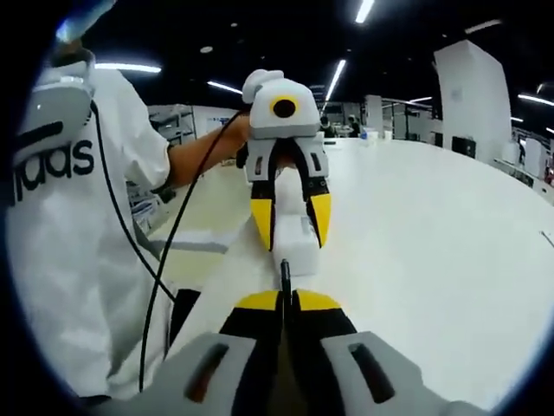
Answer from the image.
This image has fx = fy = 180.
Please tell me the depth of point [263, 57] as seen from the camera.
approximately 3.122 metres
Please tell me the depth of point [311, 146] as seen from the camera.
approximately 0.211 metres
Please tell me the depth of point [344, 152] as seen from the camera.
approximately 0.765 metres
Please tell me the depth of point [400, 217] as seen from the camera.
approximately 0.222 metres
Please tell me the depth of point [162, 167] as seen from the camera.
approximately 0.281 metres
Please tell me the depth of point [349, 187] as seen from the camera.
approximately 0.349 metres
